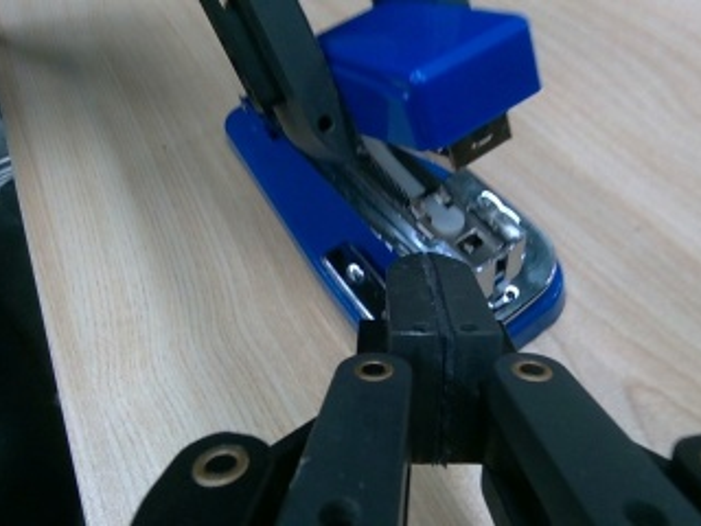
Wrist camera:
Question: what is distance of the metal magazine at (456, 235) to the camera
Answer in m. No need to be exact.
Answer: Roughly 0.11 m from the viewpoint.

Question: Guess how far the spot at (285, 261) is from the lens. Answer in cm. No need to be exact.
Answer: Approximately 16 cm.

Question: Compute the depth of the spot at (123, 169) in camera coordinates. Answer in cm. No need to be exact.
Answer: Maybe 19 cm.

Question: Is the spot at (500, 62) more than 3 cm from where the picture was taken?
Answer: yes

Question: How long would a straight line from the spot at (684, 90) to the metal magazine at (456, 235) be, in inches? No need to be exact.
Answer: Approximately 5 in.

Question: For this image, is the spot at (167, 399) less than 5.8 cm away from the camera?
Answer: no

